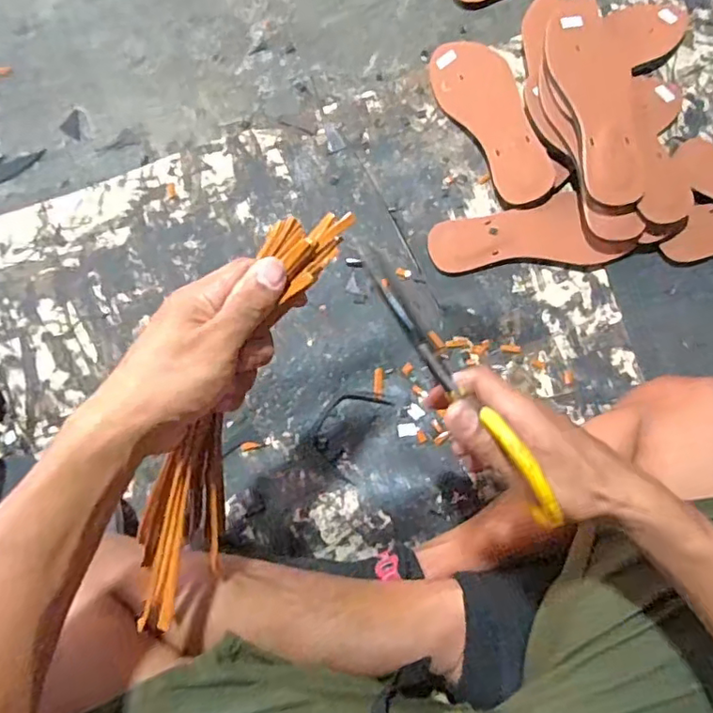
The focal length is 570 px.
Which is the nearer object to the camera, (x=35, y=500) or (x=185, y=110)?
(x=35, y=500)

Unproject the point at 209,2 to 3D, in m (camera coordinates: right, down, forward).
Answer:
(-0.205, -0.506, 0.798)

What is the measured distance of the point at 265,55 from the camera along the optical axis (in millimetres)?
743

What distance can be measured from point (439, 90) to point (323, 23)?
19.6 cm

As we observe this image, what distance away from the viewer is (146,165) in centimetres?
71.5

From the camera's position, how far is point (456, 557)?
52.5 cm

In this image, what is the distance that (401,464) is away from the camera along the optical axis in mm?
610

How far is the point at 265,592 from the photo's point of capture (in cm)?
48.4

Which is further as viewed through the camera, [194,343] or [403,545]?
[403,545]

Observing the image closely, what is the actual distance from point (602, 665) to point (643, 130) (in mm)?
540

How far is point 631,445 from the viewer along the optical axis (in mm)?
490

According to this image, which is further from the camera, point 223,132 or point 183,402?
point 223,132

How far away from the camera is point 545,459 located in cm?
35.3

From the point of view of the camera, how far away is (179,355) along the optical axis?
33.3cm

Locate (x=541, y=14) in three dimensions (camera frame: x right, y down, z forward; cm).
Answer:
(21.9, -40.5, 61.7)

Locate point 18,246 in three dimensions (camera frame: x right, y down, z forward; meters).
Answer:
(-0.385, -0.132, 0.702)

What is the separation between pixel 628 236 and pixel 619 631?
0.397 metres

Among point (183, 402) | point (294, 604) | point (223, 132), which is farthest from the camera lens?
point (223, 132)

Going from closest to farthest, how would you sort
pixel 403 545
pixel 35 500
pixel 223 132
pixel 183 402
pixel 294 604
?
1. pixel 35 500
2. pixel 183 402
3. pixel 294 604
4. pixel 403 545
5. pixel 223 132

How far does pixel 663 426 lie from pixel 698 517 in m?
0.179

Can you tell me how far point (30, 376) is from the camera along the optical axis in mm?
672

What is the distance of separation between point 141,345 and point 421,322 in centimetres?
36.7

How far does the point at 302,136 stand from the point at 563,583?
57.1 cm
